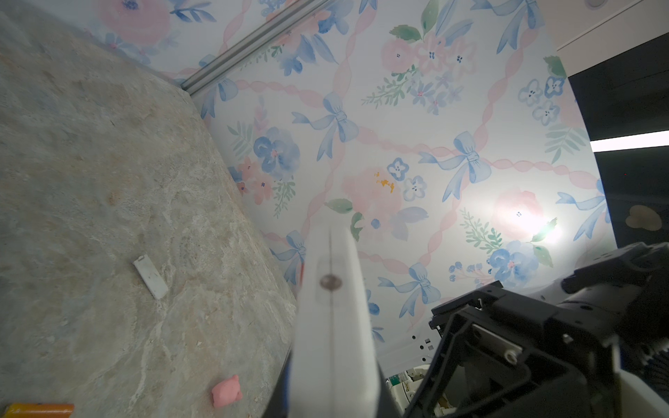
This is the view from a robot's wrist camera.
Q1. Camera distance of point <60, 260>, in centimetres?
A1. Depth: 25.2 centimetres.

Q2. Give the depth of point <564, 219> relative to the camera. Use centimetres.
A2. The camera is 68.7 centimetres from point <564, 219>.

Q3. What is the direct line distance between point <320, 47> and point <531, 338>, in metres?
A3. I'd say 0.771 metres.

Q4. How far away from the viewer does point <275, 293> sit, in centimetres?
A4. Estimated at 64.4 centimetres.

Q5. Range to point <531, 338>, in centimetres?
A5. It's about 12.2 centimetres away.

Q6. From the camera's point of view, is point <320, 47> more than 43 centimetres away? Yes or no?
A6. Yes

